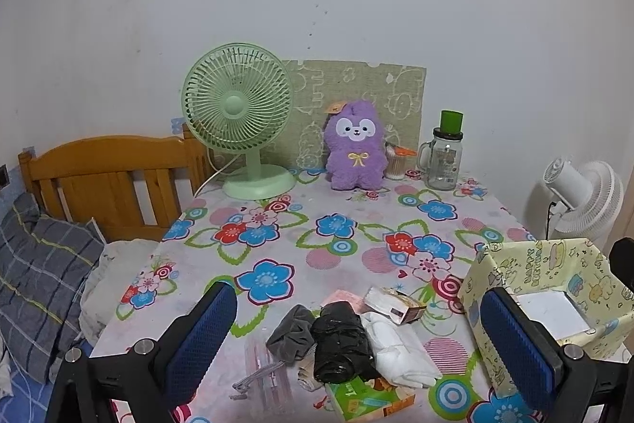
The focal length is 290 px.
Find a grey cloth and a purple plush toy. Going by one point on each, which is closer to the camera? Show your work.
Grey cloth: at (291, 339), depth ≈ 24.9 cm
Purple plush toy: at (358, 161), depth ≈ 64.0 cm
Compare the depths: 24.9 < 64.0
Closer to the camera: grey cloth
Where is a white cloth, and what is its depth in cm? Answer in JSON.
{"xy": [402, 361], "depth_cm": 22.6}
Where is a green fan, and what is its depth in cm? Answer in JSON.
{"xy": [235, 91], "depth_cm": 45.6}
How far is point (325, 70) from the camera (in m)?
0.669
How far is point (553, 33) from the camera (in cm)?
64.8
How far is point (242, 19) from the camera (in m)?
0.582
